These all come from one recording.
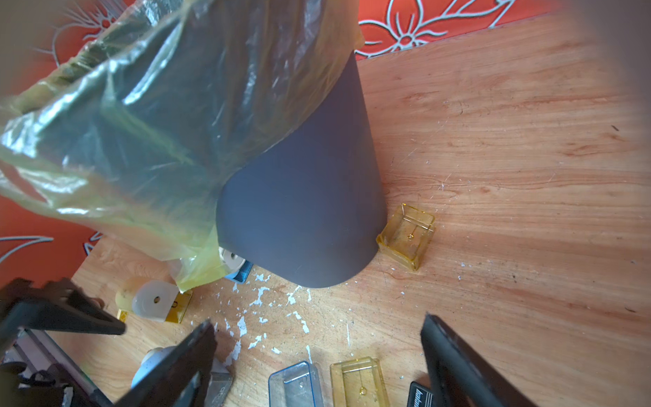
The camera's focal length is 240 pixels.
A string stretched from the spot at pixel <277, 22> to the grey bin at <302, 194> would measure 9.6cm.
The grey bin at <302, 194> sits 16.7cm from the camera.
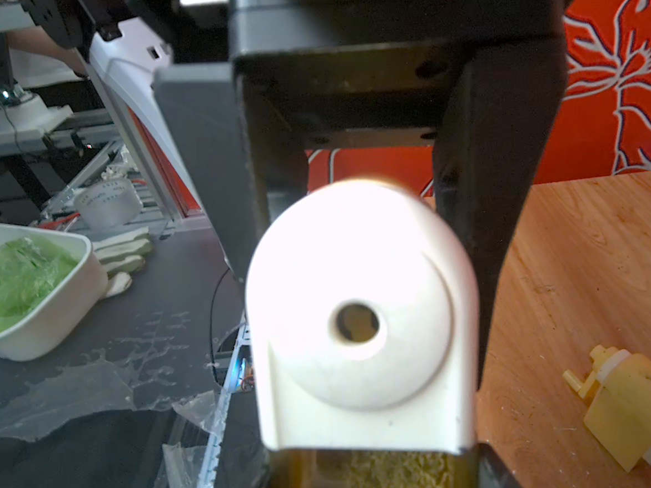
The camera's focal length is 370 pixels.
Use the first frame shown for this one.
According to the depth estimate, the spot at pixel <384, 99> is 45.0cm from the camera.
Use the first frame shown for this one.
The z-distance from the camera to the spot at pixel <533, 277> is 24.1cm.
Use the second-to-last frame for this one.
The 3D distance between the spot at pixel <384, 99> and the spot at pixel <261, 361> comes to 44.3cm.
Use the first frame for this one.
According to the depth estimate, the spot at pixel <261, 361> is 29.7cm from the camera.
